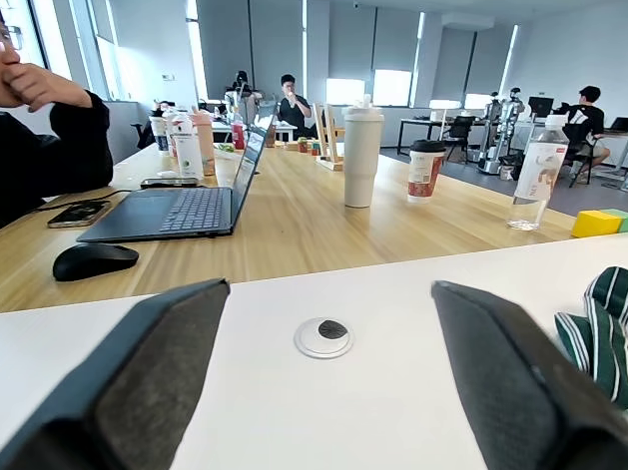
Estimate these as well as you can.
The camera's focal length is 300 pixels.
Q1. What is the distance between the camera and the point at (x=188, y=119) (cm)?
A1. Around 79.7 cm

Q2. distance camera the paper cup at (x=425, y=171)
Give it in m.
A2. Around 0.653 m

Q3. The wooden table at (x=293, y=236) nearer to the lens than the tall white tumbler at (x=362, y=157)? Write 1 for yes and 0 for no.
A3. 1

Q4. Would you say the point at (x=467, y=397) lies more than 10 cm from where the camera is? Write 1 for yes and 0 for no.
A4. 0

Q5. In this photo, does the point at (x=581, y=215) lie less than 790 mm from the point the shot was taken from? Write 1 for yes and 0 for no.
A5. 1

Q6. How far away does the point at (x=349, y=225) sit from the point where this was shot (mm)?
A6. Around 548 mm

